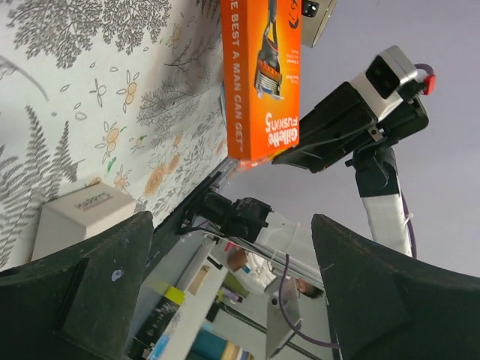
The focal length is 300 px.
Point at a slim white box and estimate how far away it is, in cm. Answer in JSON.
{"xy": [86, 217], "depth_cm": 18.0}
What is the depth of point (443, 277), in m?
0.067
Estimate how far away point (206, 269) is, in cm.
108.2
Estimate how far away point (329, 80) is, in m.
0.728
